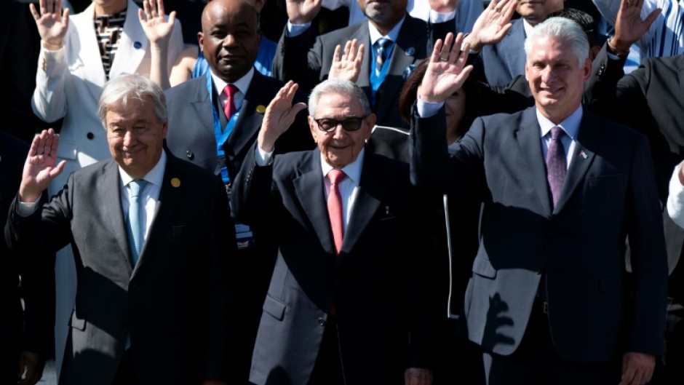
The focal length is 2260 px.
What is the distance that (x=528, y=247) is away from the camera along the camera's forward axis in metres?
9.22

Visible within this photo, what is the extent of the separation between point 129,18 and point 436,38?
209 cm

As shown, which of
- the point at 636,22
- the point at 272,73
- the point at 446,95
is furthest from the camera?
the point at 272,73

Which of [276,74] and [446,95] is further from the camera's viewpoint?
[276,74]

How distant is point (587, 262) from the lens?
9.11m

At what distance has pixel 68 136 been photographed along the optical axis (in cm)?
1262

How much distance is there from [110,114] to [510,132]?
68.6 inches

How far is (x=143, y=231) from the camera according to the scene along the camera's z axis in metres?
9.84

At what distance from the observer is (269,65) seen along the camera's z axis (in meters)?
13.1

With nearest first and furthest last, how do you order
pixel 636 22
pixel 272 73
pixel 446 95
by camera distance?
pixel 446 95
pixel 636 22
pixel 272 73

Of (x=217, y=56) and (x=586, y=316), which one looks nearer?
(x=586, y=316)

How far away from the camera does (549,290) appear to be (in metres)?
9.12

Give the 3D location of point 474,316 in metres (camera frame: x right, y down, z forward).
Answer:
(0.55, 0.52, 9.45)

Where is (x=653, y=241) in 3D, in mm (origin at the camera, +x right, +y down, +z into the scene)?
(1259, 200, 9141)

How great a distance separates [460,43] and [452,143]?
5.62ft

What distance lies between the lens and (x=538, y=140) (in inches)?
371

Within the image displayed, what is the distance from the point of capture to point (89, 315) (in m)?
9.76

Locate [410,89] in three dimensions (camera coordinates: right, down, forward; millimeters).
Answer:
(330, -496, 10859)

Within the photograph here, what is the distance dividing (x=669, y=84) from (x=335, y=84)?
73.4 inches

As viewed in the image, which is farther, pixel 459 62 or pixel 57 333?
pixel 57 333

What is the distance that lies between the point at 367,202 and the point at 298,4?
8.88ft

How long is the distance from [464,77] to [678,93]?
7.22ft

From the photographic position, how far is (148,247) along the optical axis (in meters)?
9.68
